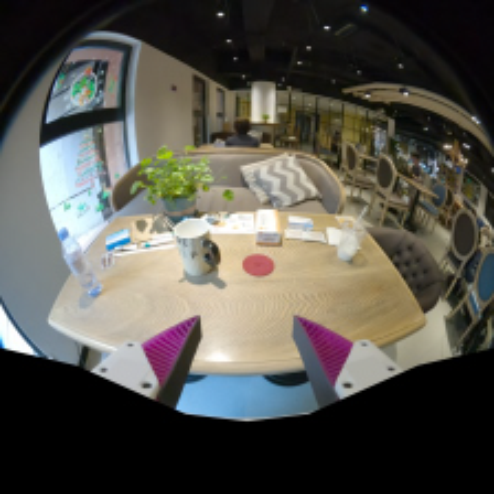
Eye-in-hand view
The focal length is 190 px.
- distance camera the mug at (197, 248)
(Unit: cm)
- about 44.2 cm
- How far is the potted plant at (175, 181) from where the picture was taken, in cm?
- about 60.3 cm
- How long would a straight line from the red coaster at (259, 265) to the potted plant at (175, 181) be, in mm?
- about 398 mm
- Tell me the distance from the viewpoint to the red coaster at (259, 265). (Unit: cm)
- about 54.1 cm
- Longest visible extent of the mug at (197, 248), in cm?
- about 15.0 cm
